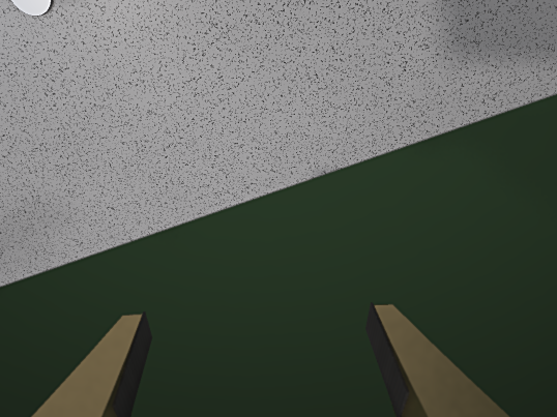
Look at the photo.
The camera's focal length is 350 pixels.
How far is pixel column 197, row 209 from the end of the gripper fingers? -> 17.3 centimeters
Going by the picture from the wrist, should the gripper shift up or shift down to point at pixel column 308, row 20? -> up
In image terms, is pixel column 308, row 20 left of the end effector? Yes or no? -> no
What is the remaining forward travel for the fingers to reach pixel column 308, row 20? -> 15.5 centimeters
